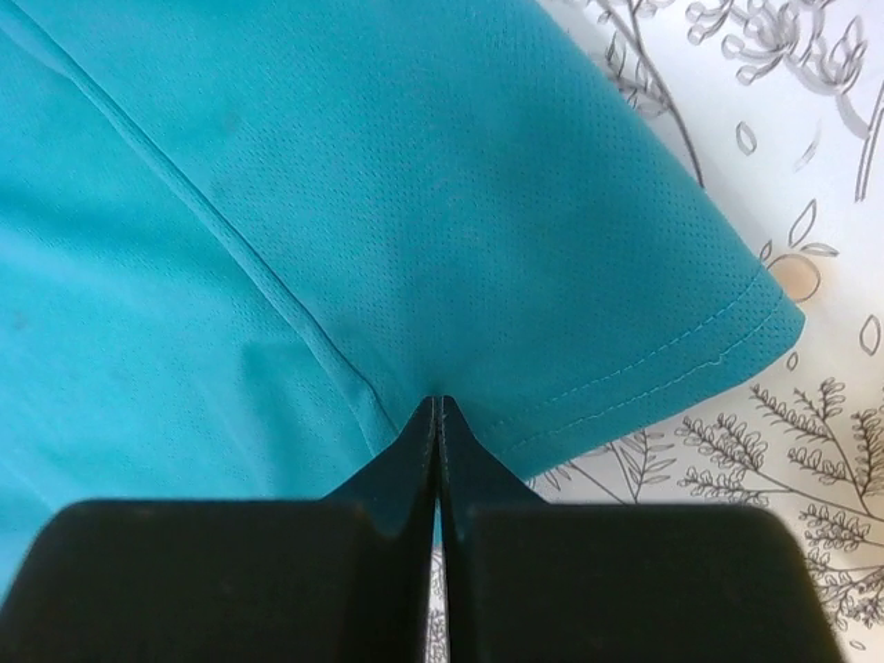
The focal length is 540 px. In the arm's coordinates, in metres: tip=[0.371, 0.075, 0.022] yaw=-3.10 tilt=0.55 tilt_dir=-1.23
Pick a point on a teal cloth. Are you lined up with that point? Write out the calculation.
Teal cloth: at (296, 217)
Spot straight below the gripper: (440, 400)
Error right in the image ≈ -0.039 m
Error up in the image ≈ 0.050 m
Image right, in the arm's axes = (cos(yaw), sin(yaw)) = (cos(-3.10), sin(-3.10)) = (-0.999, -0.042)
Image up, in the arm's axes = (-sin(yaw), cos(yaw)) = (0.042, -0.999)
Move = error right * image right + error up * image up = -0.039 * (-0.999, -0.042) + 0.050 * (0.042, -0.999) = (0.041, -0.048) m
New position = tip + move = (0.371, 0.075) + (0.041, -0.048) = (0.412, 0.027) m
Distance to move = sqrt(0.041^2 + (-0.048)^2) = 0.063 m
Lined up (within 0.02 m)? 0.063 >= 0.02, so no
